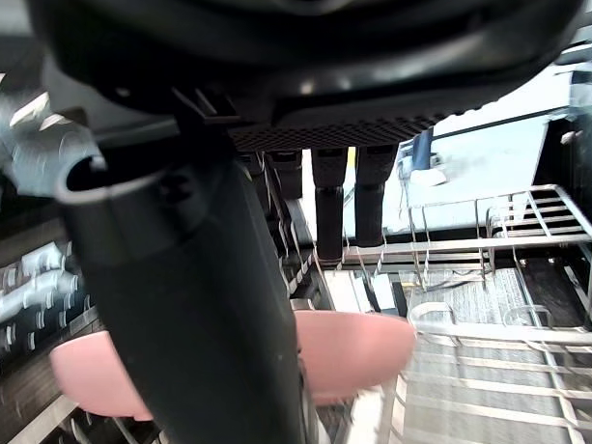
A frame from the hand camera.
From where the picture was taken, the pink cup at pixel 360,351 is about 131 millimeters away.
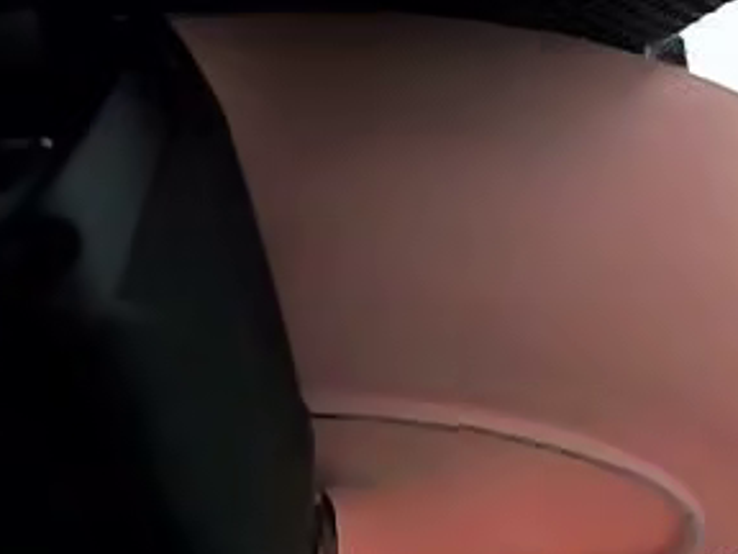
From where the picture was taken, the bowl at pixel 580,337 is about 78 millimeters away.
